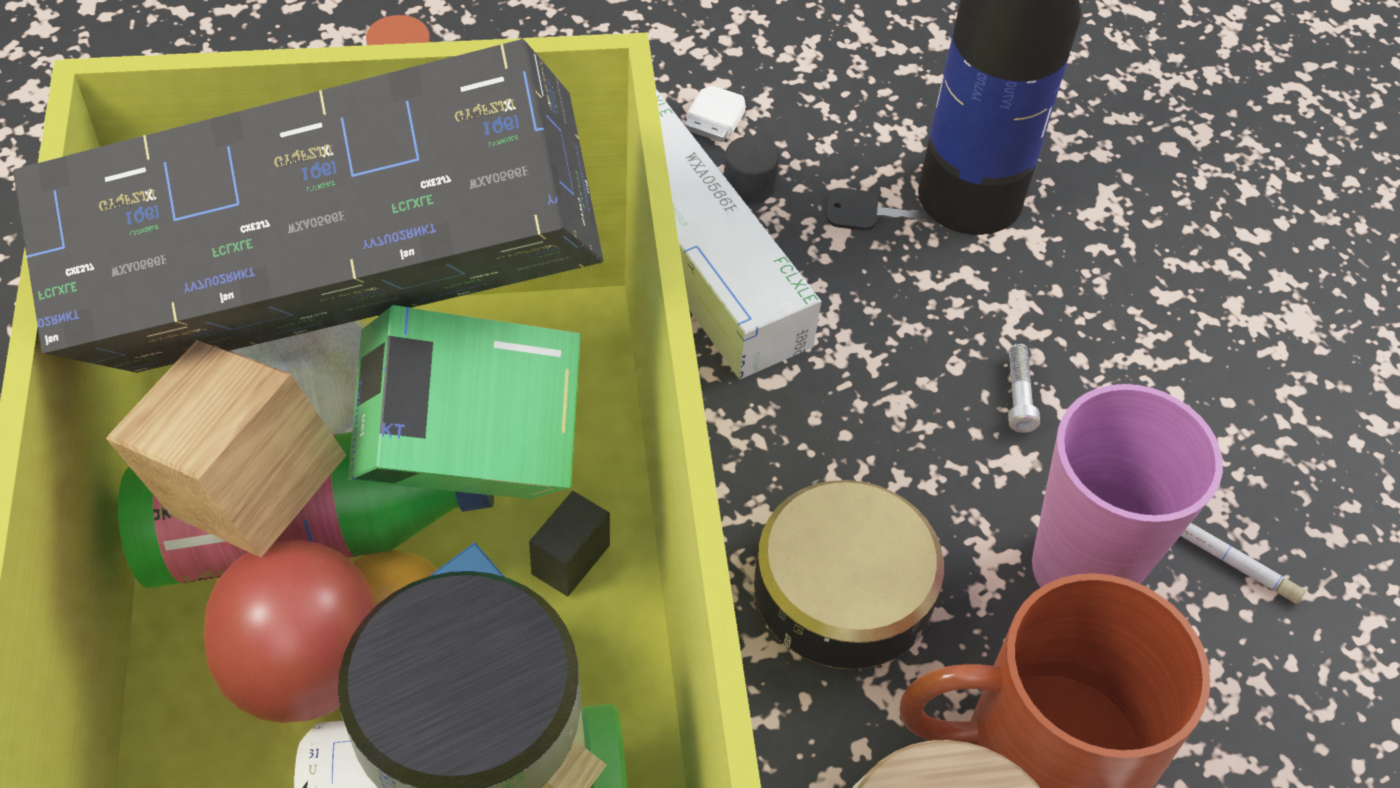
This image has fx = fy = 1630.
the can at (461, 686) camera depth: 573 millimeters
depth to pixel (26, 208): 624 millimeters
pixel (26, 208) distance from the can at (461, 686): 251 millimeters
